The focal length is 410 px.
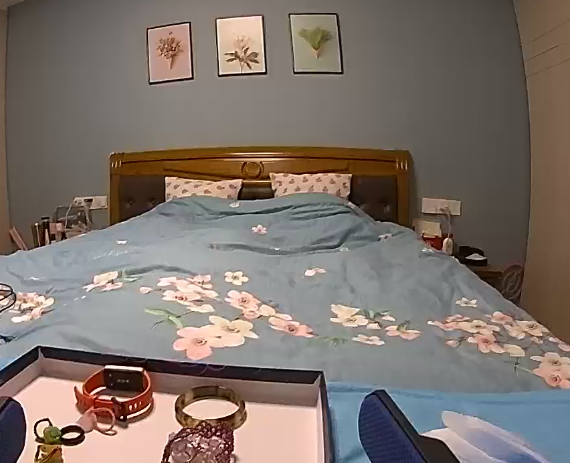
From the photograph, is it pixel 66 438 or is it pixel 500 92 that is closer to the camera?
pixel 66 438

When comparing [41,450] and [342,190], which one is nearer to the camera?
[41,450]

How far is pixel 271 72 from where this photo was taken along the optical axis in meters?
2.359

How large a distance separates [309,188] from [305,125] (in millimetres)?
455

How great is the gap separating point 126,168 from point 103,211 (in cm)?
34.8

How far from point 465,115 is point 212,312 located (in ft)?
7.239

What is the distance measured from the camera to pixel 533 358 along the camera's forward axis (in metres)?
0.649

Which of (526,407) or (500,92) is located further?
(500,92)

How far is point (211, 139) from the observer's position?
2.437 m

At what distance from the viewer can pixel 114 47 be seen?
7.861 feet

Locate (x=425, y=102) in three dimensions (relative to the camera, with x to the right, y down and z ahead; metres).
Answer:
(0.877, -0.782, 2.314)

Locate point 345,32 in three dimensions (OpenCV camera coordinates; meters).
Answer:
(0.422, -1.209, 2.294)

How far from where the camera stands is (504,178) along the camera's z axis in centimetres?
233.2

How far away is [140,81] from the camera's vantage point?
2.421 metres

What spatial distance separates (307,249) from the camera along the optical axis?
159.6 cm

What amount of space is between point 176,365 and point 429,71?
2441 millimetres

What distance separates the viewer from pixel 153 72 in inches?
94.69

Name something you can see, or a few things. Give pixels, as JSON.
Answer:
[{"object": "green-gold bangle", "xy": [210, 405]}, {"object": "orange watch", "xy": [118, 391]}, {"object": "purple bead bracelet", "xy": [199, 455]}]
